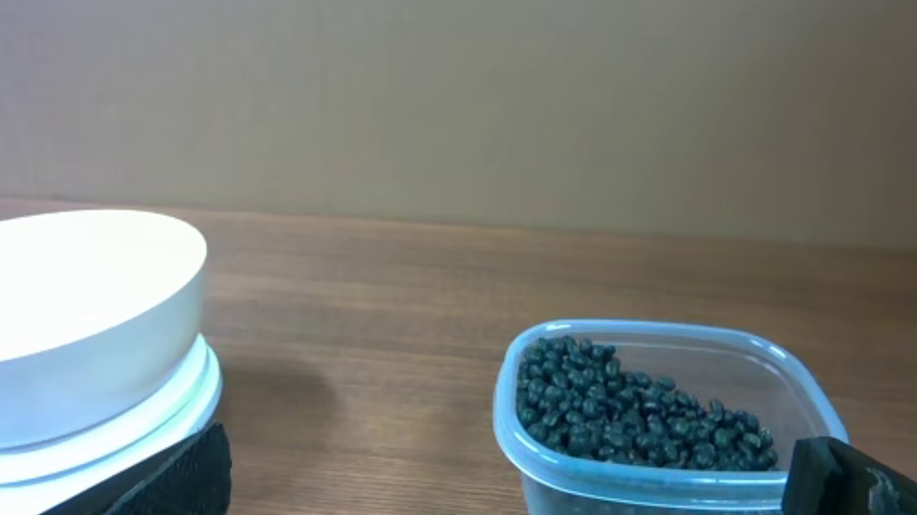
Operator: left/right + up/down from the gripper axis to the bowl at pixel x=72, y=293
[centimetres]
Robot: left: 28.5 cm, down: 11.0 cm
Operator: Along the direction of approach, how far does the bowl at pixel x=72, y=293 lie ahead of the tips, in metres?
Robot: 0.253 m
